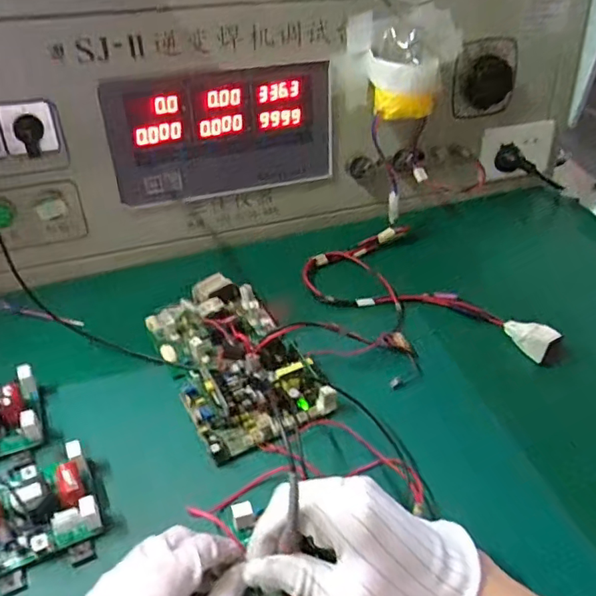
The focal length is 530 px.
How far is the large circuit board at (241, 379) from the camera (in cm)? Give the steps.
Endpoints: (198, 281), (277, 439)
Actual size ≈ 17.2 cm
Size in the image = √((277 − 198)² + (439 − 281)²) = 177 px
Distance from the camera = focal length × actual size ÷ size in the image = 530 × 17.2 ÷ 177 = 51.5 cm
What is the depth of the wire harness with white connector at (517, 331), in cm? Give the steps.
Endpoints: (305, 263), (562, 336)
Actual size ≈ 29.6 cm
Size in the image = √((562 − 305)² + (336 − 263)²) = 267 px
Distance from the camera = focal length × actual size ÷ size in the image = 530 × 29.6 ÷ 267 = 58.8 cm
